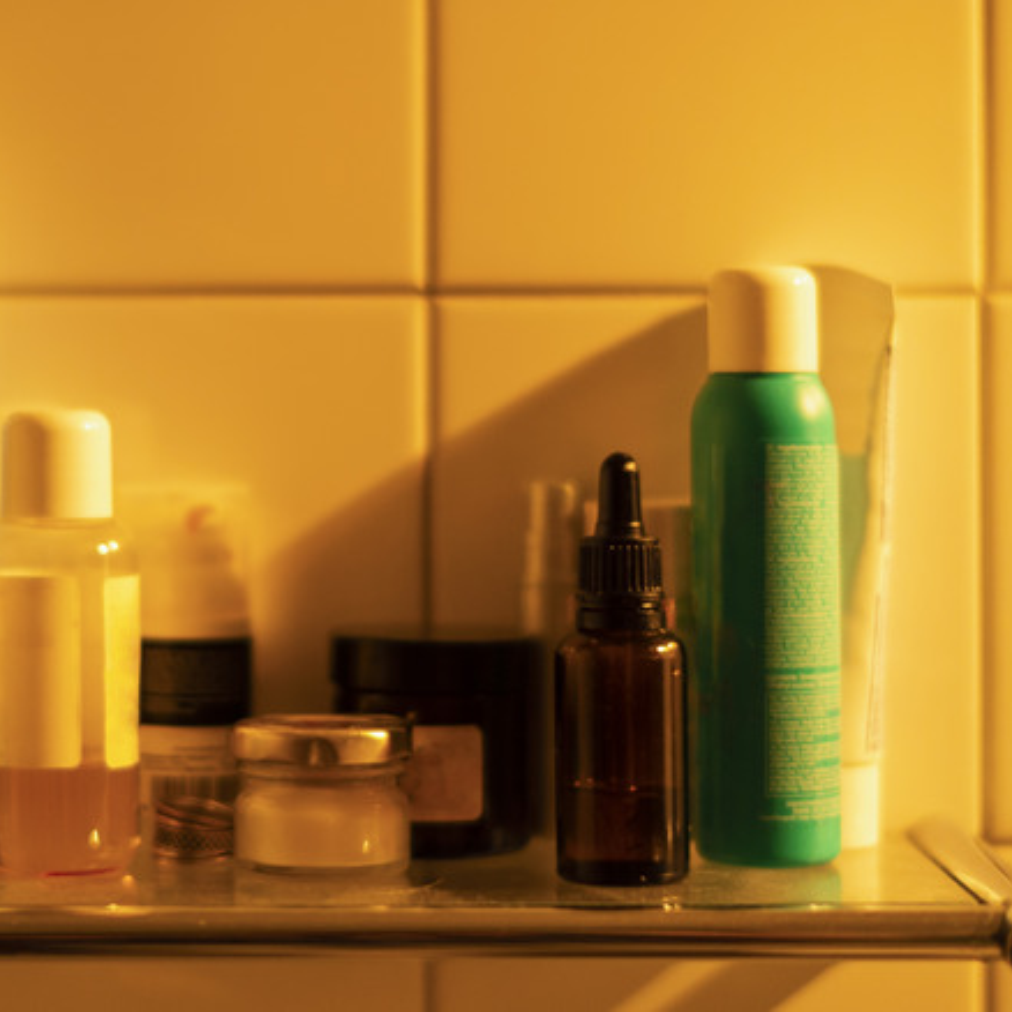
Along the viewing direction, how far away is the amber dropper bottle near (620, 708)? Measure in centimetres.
62.2 cm
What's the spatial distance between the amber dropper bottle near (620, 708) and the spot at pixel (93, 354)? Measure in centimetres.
17.8 cm
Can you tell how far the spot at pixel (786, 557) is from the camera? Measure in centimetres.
63.1 cm
